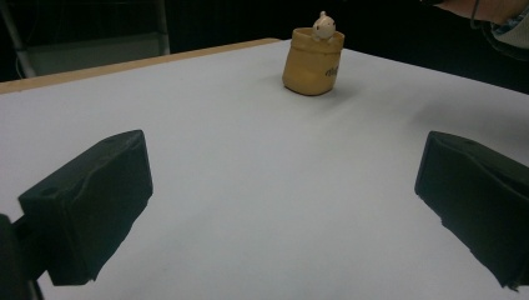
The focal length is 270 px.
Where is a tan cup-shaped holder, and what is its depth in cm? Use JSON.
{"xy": [312, 60], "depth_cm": 36.3}
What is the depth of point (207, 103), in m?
0.344
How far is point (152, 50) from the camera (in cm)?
173.0
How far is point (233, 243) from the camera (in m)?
0.177
